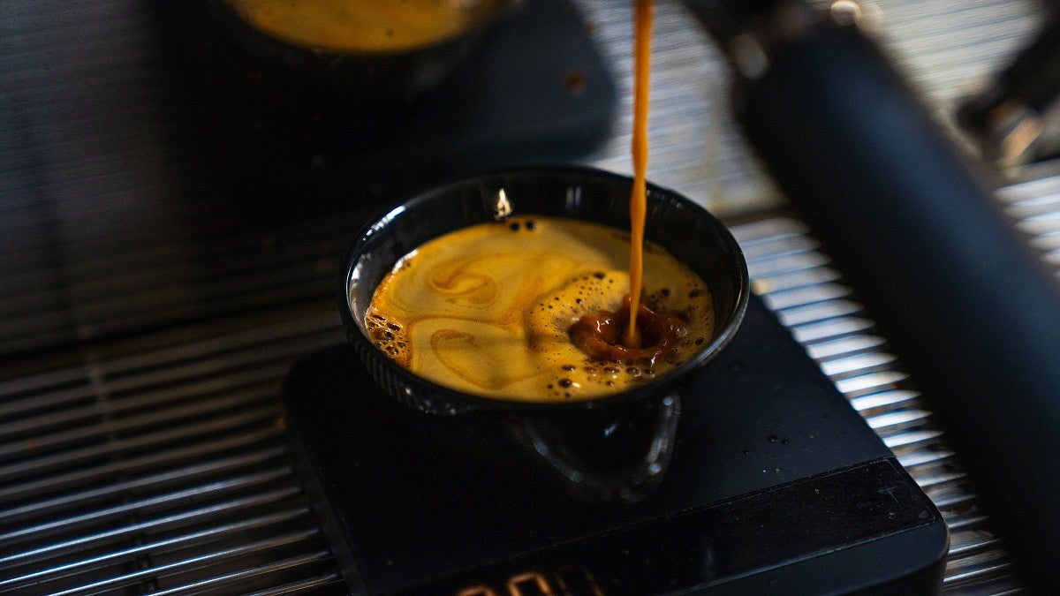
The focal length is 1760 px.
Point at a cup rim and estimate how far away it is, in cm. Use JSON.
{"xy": [529, 404], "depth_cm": 28.8}
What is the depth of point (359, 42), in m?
0.354
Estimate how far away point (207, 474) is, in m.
0.346
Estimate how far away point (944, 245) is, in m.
0.365
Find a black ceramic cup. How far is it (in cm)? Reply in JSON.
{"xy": [576, 427], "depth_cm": 30.0}
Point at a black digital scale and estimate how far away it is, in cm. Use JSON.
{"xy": [687, 536], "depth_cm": 30.4}
